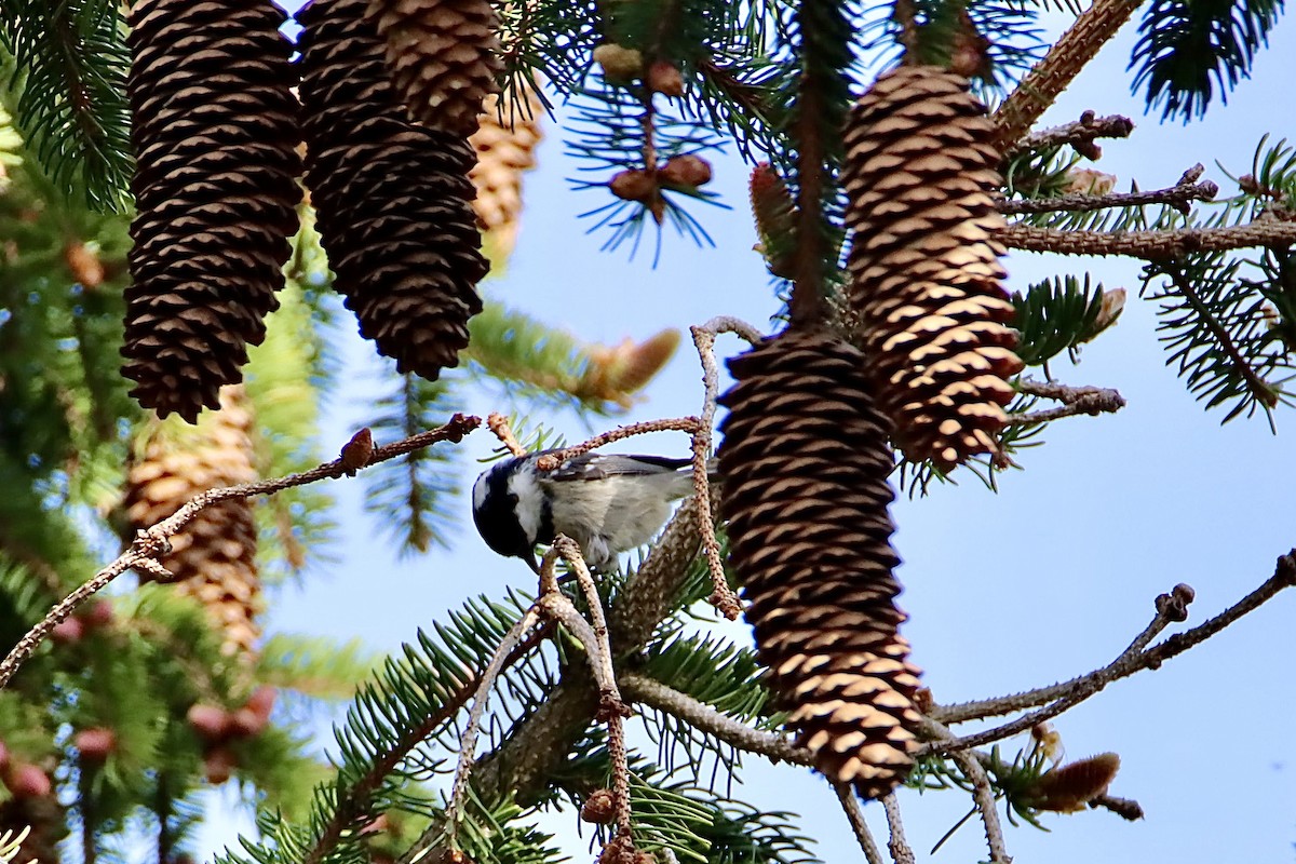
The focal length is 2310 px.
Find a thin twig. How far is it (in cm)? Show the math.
Location: (704, 454)
Endpoints: (712, 319), (712, 604)
Apparent size = 604 - 319 = 285 px
Real size: about 9.1 cm
Depth = focal length * real size / apparent size = 2310 * 9.1 / 285 = 73.8 cm
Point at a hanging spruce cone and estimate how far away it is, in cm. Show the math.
Location: (821, 554)
Endpoints: (782, 337), (863, 796)
Apparent size = sqrt((863 - 782)^2 + (796 - 337)^2) = 466 px
Real size: about 13.0 cm
Depth = focal length * real size / apparent size = 2310 * 13.0 / 466 = 64.4 cm
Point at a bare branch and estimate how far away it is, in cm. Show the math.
Location: (1117, 200)
Endpoints: (998, 207), (1218, 192)
Apparent size = sqrt((1218 - 998)^2 + (207 - 192)^2) = 221 px
Real size: about 7.7 cm
Depth = focal length * real size / apparent size = 2310 * 7.7 / 221 = 80.5 cm
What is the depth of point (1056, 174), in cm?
91.1
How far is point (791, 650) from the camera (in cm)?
63.5
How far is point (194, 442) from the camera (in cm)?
120.2
